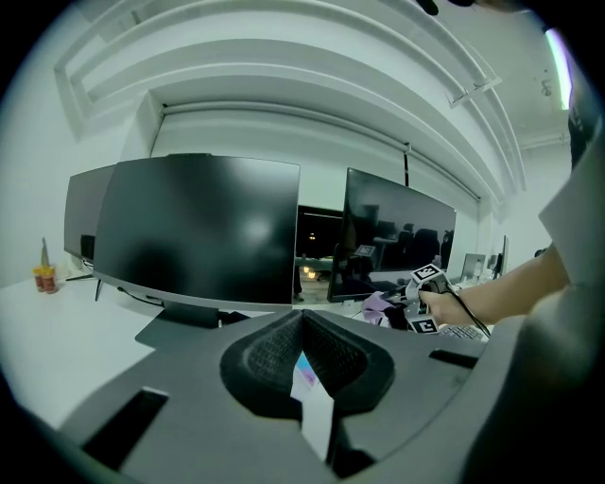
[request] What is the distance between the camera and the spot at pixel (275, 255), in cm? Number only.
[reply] 29.0
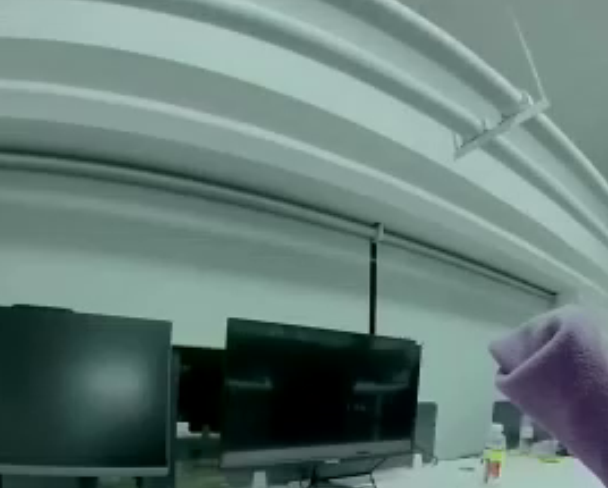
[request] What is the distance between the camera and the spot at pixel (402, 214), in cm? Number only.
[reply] 156.4
